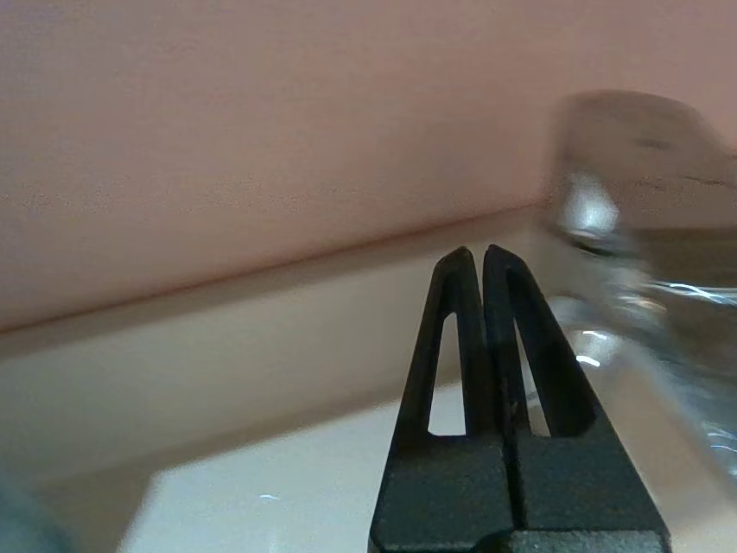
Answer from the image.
**Question:** I want the one farther from the camera, pixel <25, 161> or pixel <148, 320>.
**Answer:** pixel <148, 320>

**Question:** Pixel <337, 309>: less than 0.2 metres from camera?
**Answer:** No.

**Question:** How far does pixel <22, 217> lie from the point of view of this shot? Give it in m. Number only.
**Answer:** 0.200

**Question:** What is the distance between the camera and pixel <155, 468>? Give it in m. Number only.
**Answer:** 0.285

**Question:** Work out how far pixel <290, 398> is from the camera's viewpoint. Give it in m. Number only.
**Answer:** 0.281

**Question:** Camera distance of pixel <305, 496>? Give it in m. Number only.
**Answer:** 0.272

**Question:** What is the direct line distance between pixel <155, 468> and pixel <290, 398>? Give it in m. Number only.
**Answer:** 0.075

